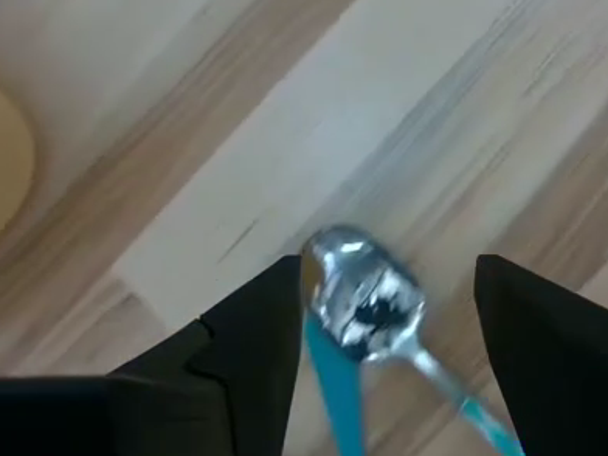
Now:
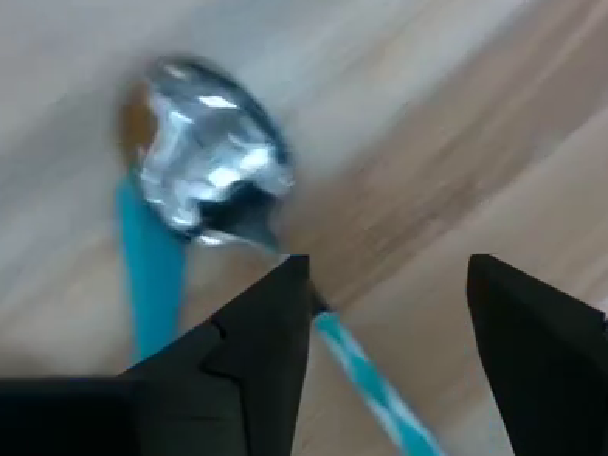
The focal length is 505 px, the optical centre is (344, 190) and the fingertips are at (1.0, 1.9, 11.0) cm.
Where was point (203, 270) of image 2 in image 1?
[371, 377]
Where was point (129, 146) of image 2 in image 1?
[309, 292]
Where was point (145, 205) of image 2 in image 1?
[323, 331]
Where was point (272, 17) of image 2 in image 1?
[395, 181]
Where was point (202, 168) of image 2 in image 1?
[352, 297]
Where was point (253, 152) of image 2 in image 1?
[388, 283]
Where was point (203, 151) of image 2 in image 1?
[352, 286]
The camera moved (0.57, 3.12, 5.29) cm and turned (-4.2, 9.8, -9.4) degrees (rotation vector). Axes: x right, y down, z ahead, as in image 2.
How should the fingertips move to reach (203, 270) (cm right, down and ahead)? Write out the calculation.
Match in image 1: (371, 377)
Lens distortion: small
With the camera's turn undone = (371, 377) rotated by (4.2, -9.8, 9.4) degrees = (257, 333)
Parallax in y = 333 - 270 = 63 px
Pixels from centre = 333 - 190 = 143 px
Depth = (focal length * move down - pixels from centre * move ahead) / parallax = (505 * 3.12 - 143 * 5.29) / 63 = (1575.6 - 756.47) / 63 = 819.13 / 63 = 13.0 cm
Right of the camera = (x - centre x) * depth / focal length = (203 - 344) * 13.0 / 505 = -3.6 cm
Down from the camera = (y - centre y) * depth / focal length = (270 - 190) * 13.0 / 505 = 2.1 cm
From the fingertips = (right, down, depth) - fingertips = (-3.6, 2.1, 13.0) - (1.0, 1.9, 11.0) = (-4.6, 0.2, 2.0) cm
Would closing now pinch that exact spot? no
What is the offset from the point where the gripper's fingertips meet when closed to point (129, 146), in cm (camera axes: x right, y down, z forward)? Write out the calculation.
Match in image 1: (309, 292)
Lens distortion: small
With the camera's turn undone = (309, 292) rotated by (4.2, -9.8, 9.4) degrees = (208, 242)
Parallax in y = 242 - 146 = 96 px
Pixels from centre = 242 - 190 = 52 px
Depth = (focal length * move down - pixels from centre * move ahead) / parallax = (505 * 3.12 - 52 * 5.29) / 96 = (1575.6 - 275.08) / 96 = 1300.52 / 96 = 13.5 cm
Right of the camera = (x - centre x) * depth / focal length = (129 - 344) * 13.5 / 505 = -5.7 cm
Down from the camera = (y - centre y) * depth / focal length = (146 - 190) * 13.5 / 505 = -1.2 cm
From the fingertips = (right, down, depth) - fingertips = (-5.7, -1.2, 13.5) - (1.0, 1.9, 11.0) = (-6.7, -3.1, 2.5) cm
Would closing now pinch that exact spot? no
